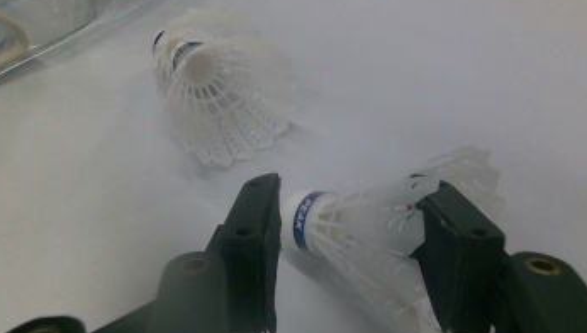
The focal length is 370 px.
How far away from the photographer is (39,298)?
0.161m

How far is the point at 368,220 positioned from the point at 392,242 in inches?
0.42

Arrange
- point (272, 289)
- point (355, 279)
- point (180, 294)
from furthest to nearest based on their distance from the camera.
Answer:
point (355, 279)
point (272, 289)
point (180, 294)

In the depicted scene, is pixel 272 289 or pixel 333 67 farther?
pixel 333 67

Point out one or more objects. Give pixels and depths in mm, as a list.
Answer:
- shuttlecock (368, 231): 106 mm

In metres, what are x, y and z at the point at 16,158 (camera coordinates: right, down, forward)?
(-0.158, -0.004, 0.217)

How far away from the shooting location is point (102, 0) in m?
0.316

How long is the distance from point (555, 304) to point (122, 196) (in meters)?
0.185

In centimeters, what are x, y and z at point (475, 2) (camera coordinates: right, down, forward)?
(12.6, -11.3, 25.0)

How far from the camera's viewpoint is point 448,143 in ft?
0.597

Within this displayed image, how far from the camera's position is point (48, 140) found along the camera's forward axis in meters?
0.222

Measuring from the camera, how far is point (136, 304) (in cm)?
15.3

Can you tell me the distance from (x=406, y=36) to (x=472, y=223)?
0.193 m

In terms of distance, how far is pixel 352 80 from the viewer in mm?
219

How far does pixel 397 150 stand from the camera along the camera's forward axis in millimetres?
183

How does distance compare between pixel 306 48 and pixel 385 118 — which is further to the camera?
pixel 306 48

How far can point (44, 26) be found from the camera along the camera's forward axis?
286mm

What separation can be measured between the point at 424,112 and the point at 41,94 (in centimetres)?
24.2
